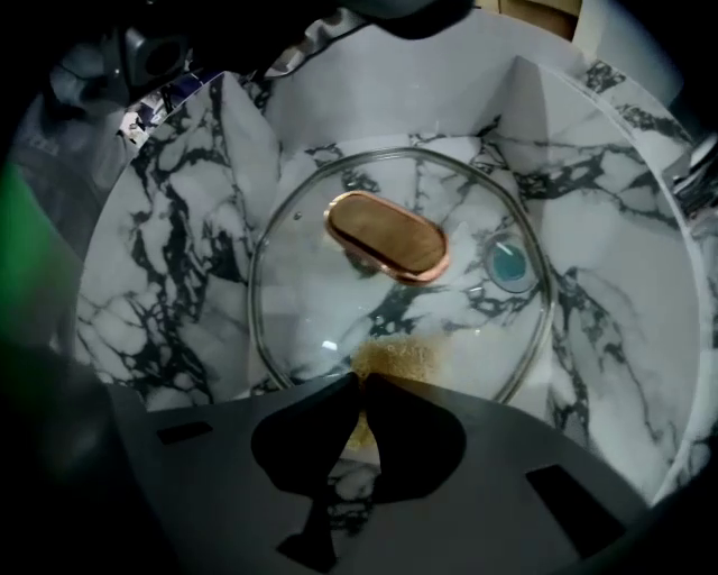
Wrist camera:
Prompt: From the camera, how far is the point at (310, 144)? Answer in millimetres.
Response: 208 millimetres

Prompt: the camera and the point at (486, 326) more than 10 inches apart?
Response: no

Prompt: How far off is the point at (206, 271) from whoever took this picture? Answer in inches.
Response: 4.8 inches

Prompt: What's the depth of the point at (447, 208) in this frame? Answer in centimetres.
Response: 15.3 centimetres

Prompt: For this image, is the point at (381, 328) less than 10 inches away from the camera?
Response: yes

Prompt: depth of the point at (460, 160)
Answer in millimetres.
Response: 162 millimetres

